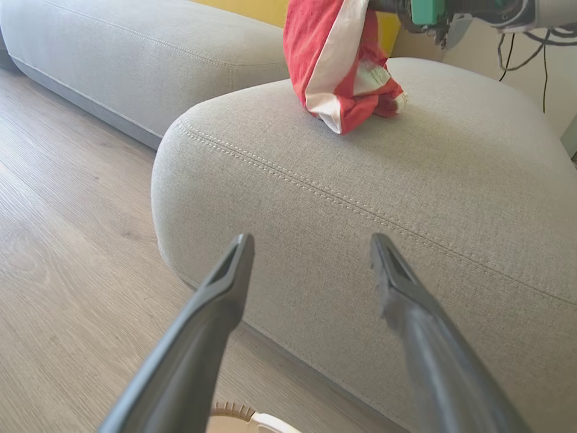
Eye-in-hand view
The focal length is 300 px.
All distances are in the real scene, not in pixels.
What is the distance between the spot at (410, 176) and the spot at (2, 266), measured point to point?

Approx. 28.5 inches.

Tell me the distance between the camera and the spot at (82, 343).

Approx. 19.2 inches.

Between the spot at (288, 208) and the spot at (167, 117), what's the distance?

Approx. 23.0 inches.

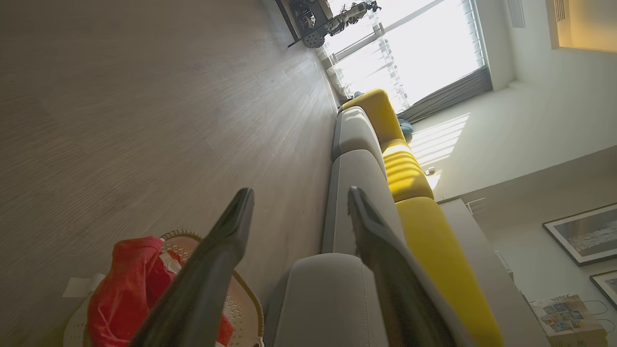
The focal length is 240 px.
What is the distance between the spot at (466, 124) and the spot at (551, 48), measured point to point?

Approx. 50.3 inches.

Tell me the distance between the camera and the spot at (551, 48).

Approx. 107.3 inches.

Between the spot at (539, 147) and the spot at (303, 203), what's the distance?

Approx. 99.8 inches.

